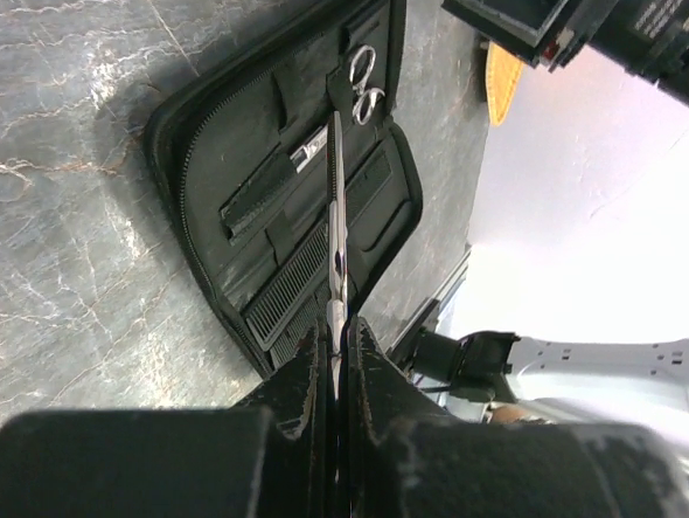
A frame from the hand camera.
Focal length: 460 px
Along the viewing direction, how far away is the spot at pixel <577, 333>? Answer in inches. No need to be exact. The spot at pixel <577, 333> sits about 33 in away.
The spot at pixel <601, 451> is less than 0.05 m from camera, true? yes
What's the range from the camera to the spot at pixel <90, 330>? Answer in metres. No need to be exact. Its depth is about 0.18 m.
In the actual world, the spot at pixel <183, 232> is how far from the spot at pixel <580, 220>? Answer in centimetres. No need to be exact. Roughly 73 cm in a straight line.
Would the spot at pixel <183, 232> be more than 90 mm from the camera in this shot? yes
